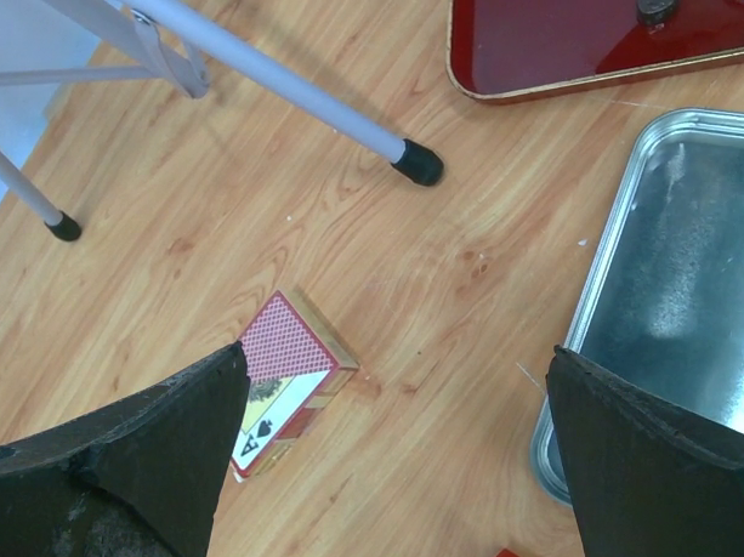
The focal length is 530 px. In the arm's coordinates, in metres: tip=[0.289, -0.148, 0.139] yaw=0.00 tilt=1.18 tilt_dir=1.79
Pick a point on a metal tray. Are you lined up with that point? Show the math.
Metal tray: pixel (740, 314)
Spot straight below the gripper: (517, 386)
Error right in the picture ≈ 0.097 m
Error up in the picture ≈ 0.027 m
Picture right, in the arm's axes = (cos(yaw), sin(yaw)) = (cos(0.00), sin(0.00)) = (1.000, 0.000)
Picture up, in the arm's axes = (-sin(yaw), cos(yaw)) = (0.000, 1.000)
Move = error right × picture right + error up × picture up = 0.097 × (1.000, 0.000) + 0.027 × (0.000, 1.000) = (0.097, 0.027) m
New position = tip + move = (0.289, -0.148) + (0.097, 0.027) = (0.386, -0.121) m
Length of the move = √(0.097² + 0.027²) = 0.101 m
Lined up (within 0.02 m)? 0.101 ≥ 0.02, so no
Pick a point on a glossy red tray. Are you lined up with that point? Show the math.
Glossy red tray: pixel (537, 49)
Spot straight below the gripper: (517, 386)
Error right in the picture ≈ 0.021 m
Error up in the picture ≈ 0.177 m
Picture right, in the arm's axes = (cos(yaw), sin(yaw)) = (cos(0.00), sin(0.00)) = (1.000, 0.000)
Picture up, in the arm's axes = (-sin(yaw), cos(yaw)) = (0.000, 1.000)
Move = error right × picture right + error up × picture up = 0.021 × (1.000, 0.000) + 0.177 × (0.000, 1.000) = (0.021, 0.177) m
New position = tip + move = (0.289, -0.148) + (0.021, 0.177) = (0.310, 0.029) m
Length of the move = √(0.021² + 0.177²) = 0.178 m
Lined up (within 0.02 m)? 0.178 ≥ 0.02, so no
